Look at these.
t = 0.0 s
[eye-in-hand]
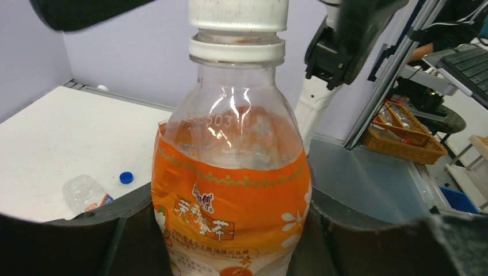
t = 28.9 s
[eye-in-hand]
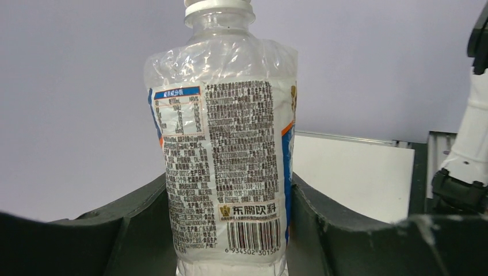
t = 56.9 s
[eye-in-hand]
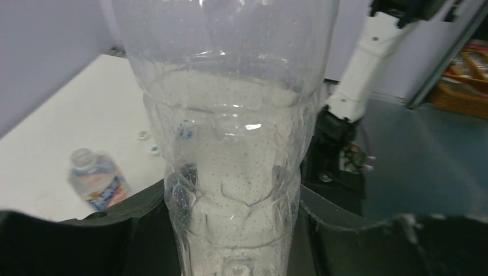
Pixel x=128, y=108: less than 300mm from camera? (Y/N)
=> N.
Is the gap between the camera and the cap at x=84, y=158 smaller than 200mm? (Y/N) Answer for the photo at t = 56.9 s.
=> N.
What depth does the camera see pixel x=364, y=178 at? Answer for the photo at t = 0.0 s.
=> About 782mm.
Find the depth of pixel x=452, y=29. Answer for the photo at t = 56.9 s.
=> About 594mm.
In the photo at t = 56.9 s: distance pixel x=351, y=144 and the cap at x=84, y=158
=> About 585mm.
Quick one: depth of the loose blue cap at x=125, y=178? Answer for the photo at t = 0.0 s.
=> About 609mm.
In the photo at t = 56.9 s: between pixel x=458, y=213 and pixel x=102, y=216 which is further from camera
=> Pixel x=458, y=213.
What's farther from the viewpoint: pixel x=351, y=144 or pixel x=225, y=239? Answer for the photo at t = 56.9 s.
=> Pixel x=351, y=144.
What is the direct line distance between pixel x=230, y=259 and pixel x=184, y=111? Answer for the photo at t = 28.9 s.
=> About 56mm.
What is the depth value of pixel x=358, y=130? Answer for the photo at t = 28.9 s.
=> About 836mm.
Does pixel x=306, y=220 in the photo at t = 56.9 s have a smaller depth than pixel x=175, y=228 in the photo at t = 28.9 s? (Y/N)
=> Y.
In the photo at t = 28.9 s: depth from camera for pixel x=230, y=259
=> About 92mm.
